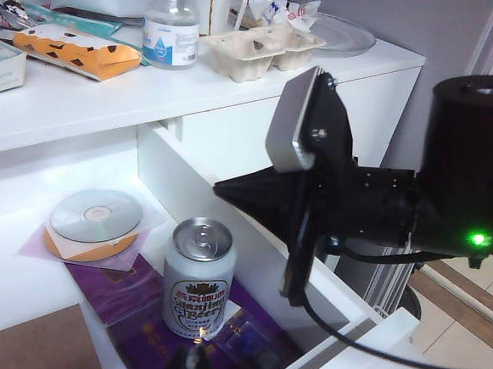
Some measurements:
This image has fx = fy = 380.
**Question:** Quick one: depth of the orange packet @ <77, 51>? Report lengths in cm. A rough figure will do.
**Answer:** 51 cm, roughly.

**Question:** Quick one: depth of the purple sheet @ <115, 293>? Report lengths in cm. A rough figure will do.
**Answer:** 43 cm, roughly.

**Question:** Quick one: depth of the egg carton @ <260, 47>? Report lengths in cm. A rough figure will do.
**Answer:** 61 cm, roughly.

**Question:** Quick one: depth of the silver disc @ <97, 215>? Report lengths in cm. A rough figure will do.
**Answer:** 54 cm, roughly.

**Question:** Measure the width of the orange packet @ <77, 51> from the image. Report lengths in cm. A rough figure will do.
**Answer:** It's about 5 cm across.

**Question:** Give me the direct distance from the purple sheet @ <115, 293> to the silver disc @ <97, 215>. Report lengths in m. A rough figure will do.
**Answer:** 0.15 m

